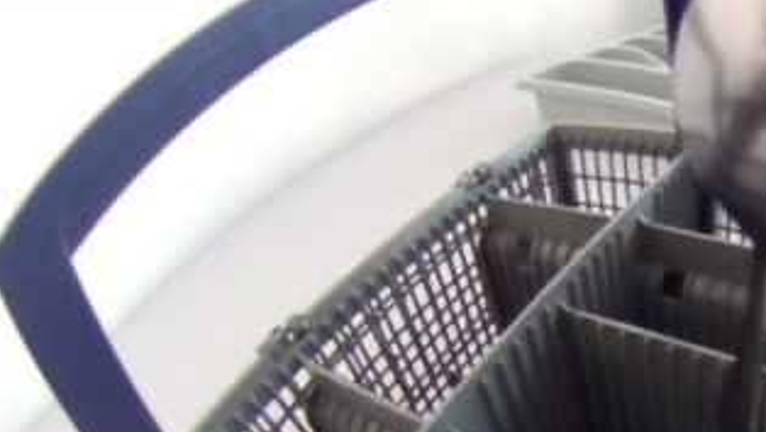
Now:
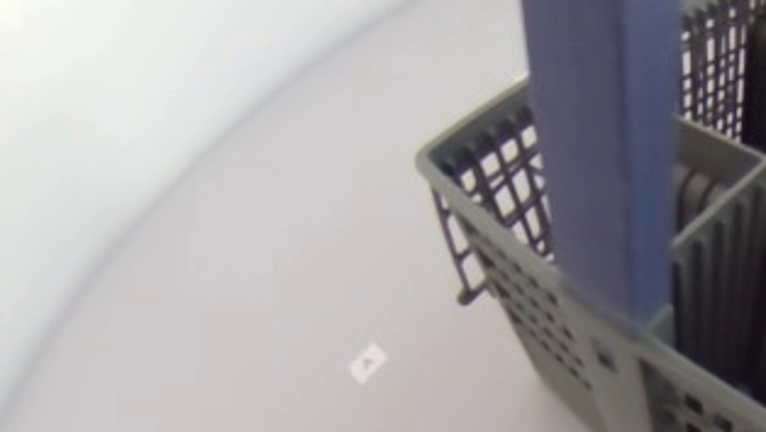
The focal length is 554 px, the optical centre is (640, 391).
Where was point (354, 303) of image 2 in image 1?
out of view
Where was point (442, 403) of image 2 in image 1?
out of view
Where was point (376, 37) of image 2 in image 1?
[246, 230]
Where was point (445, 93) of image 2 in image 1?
[292, 288]
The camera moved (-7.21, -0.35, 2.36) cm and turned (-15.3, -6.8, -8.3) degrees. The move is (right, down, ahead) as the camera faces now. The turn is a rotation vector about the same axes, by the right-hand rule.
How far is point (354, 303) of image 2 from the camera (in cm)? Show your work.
Same point in image 1: out of view, so can't triangulate
Depth ≈ 25.7 cm
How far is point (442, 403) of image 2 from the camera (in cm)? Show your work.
Same point in image 1: out of view, so can't triangulate
Depth ≈ 22.6 cm
